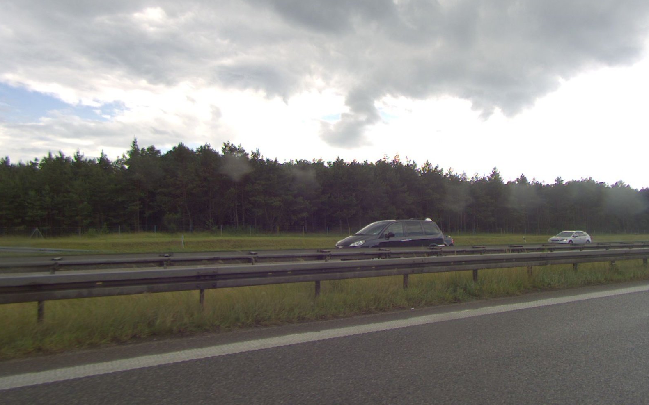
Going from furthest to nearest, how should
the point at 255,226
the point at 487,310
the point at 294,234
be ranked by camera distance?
the point at 255,226 > the point at 294,234 > the point at 487,310

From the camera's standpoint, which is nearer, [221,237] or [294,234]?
[221,237]

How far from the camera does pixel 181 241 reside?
37.5 meters

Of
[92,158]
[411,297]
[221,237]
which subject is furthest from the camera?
[92,158]

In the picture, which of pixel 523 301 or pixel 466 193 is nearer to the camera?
pixel 523 301

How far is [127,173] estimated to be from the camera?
52299 millimetres

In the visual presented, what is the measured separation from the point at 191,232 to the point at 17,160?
79.1 feet

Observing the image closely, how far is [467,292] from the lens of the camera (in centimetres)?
785

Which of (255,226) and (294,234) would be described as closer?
(294,234)

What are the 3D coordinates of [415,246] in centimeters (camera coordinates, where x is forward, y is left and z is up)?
(1224, -278, -130)

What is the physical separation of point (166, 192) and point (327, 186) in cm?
2204

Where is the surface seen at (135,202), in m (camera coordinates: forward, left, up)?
(49.84, 23.15, -0.03)

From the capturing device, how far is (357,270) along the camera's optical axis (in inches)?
278

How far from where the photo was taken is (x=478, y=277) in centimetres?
851

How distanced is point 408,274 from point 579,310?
310 cm

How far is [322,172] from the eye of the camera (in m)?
58.8

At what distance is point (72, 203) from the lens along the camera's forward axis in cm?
4599

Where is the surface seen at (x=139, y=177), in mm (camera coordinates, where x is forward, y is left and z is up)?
(52936, 23980, 3141)

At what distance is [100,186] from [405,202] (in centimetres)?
4267

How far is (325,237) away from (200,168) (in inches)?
939

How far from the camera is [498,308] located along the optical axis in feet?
21.8

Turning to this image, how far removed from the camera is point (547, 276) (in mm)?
9414

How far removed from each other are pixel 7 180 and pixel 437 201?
57.0m
